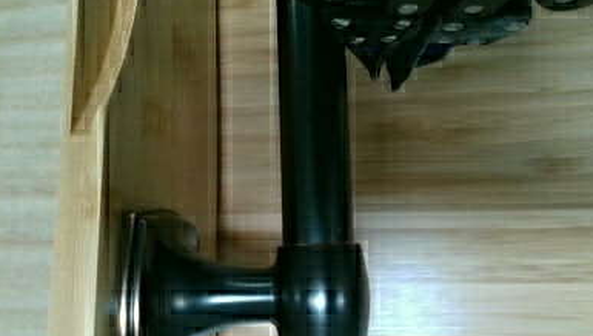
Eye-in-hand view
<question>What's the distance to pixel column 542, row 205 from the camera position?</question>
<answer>0.198 m</answer>
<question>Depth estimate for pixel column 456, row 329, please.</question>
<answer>0.196 m</answer>
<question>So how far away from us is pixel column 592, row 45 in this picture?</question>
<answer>0.205 m</answer>
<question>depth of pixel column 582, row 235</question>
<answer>0.194 m</answer>
